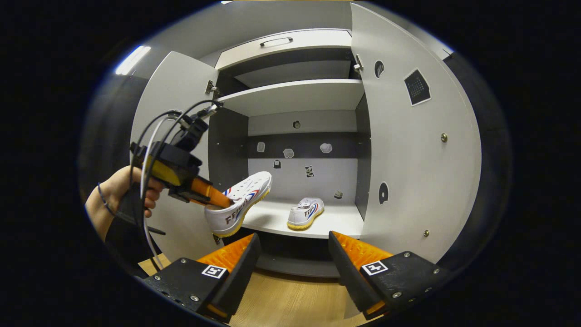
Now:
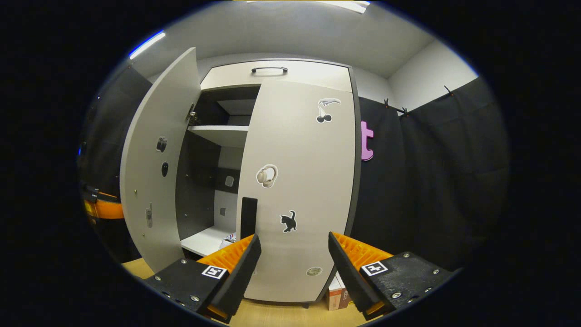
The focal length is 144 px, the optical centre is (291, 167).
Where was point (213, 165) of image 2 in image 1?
[243, 135]
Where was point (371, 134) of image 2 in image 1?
hidden
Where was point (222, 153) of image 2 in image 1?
[250, 123]
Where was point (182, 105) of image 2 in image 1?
[200, 81]
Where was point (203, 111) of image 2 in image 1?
[223, 86]
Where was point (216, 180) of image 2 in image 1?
[248, 148]
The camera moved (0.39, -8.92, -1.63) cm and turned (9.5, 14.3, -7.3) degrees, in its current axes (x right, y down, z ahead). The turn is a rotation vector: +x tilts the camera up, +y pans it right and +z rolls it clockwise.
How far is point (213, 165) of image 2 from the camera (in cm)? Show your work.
In image 1: (243, 135)
Lens distortion: too large to triangulate
Depth by eye ~ 58.8 cm
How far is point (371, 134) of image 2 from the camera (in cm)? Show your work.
In image 1: hidden, so can't triangulate
Depth by eye ~ 72.9 cm
